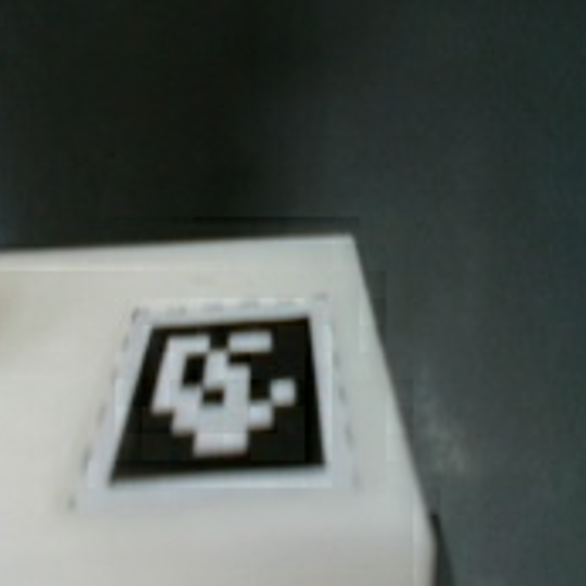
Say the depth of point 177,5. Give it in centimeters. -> 11.6 centimeters
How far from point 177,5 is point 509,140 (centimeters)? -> 7.8 centimeters
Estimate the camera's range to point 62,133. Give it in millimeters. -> 121 millimeters
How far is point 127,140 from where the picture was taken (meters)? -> 0.122 meters
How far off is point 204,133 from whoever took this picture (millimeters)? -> 123 millimeters
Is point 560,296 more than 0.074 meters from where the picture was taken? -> Yes
